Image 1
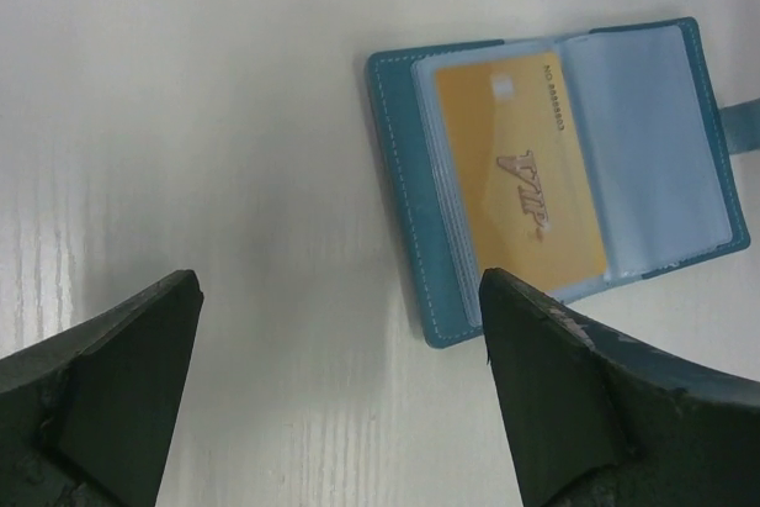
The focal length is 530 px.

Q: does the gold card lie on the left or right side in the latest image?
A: right
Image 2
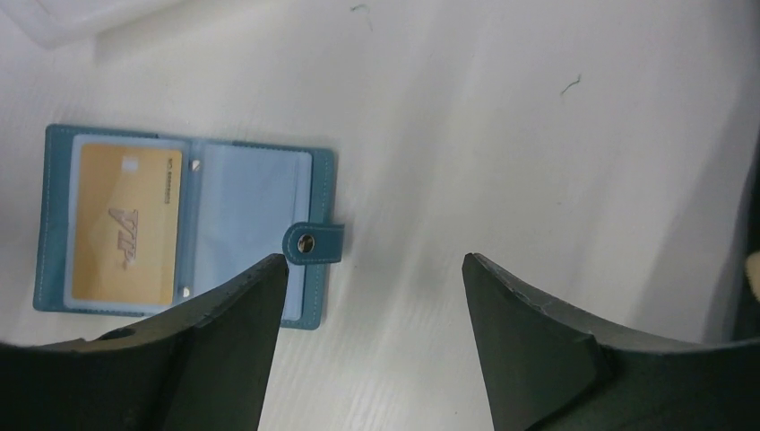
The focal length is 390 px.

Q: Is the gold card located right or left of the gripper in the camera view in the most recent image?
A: left
